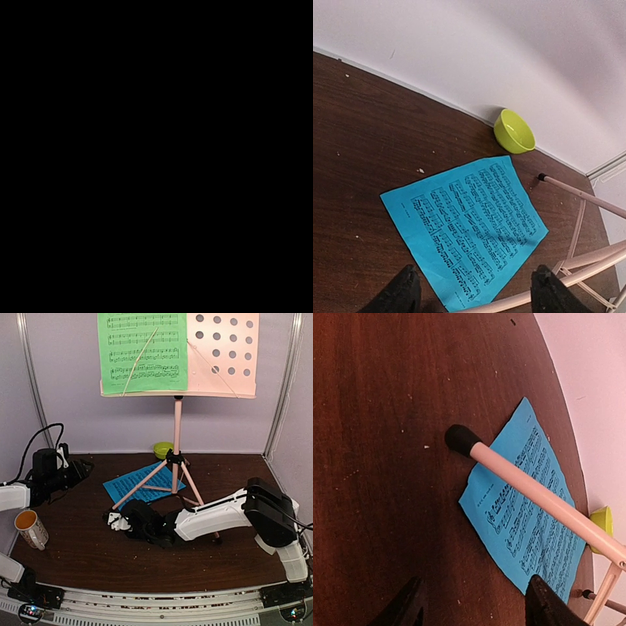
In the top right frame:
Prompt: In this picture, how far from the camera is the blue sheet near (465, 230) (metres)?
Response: I'd say 0.32 metres.

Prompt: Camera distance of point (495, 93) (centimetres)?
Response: That's 48 centimetres.

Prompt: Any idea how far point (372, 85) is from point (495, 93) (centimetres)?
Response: Best guess: 27 centimetres.

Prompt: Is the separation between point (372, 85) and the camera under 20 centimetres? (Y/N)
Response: N

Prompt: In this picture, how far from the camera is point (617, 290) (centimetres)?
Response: Roughly 54 centimetres from the viewpoint.

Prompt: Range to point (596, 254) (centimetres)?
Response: Estimated at 28 centimetres.

